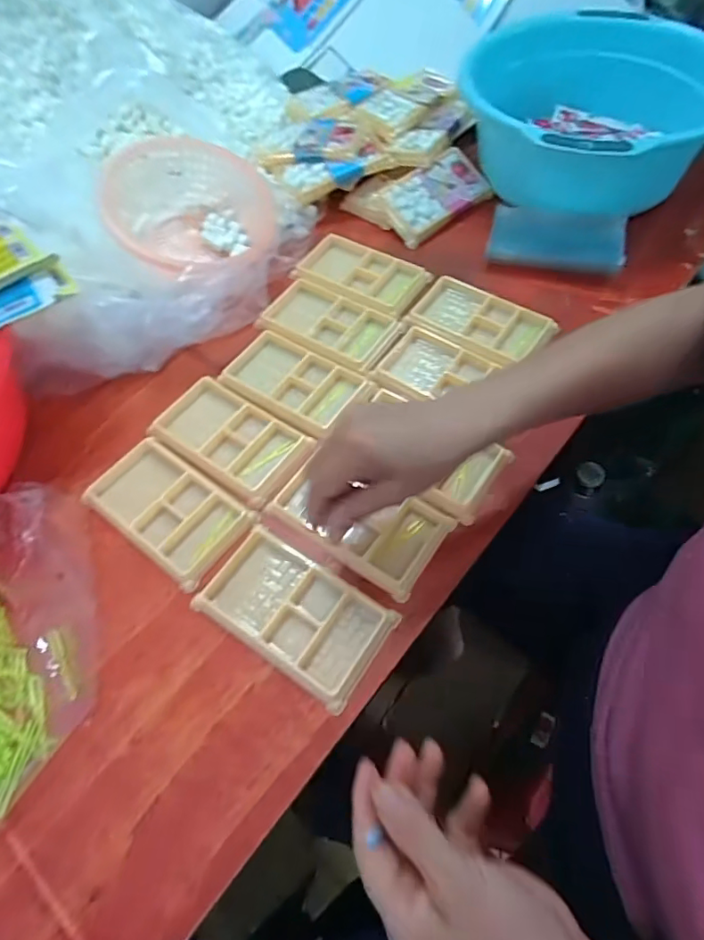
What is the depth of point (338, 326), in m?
0.541
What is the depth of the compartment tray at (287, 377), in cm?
51.0
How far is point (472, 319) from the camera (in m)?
0.530
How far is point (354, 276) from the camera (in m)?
0.580
